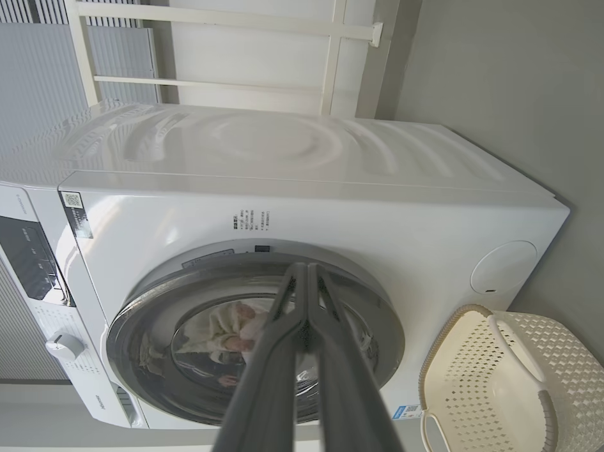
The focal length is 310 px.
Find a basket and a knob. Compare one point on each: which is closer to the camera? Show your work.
Basket: at (520, 395), depth ≈ 53.5 cm
Knob: at (63, 345), depth ≈ 47.8 cm
Depths: 47.8 < 53.5
Closer: knob
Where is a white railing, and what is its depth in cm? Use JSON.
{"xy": [270, 22], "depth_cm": 95.3}
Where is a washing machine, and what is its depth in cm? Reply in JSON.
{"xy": [154, 210], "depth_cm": 37.1}
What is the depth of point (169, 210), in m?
0.373
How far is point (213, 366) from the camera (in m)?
0.569
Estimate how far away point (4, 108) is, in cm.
99.2
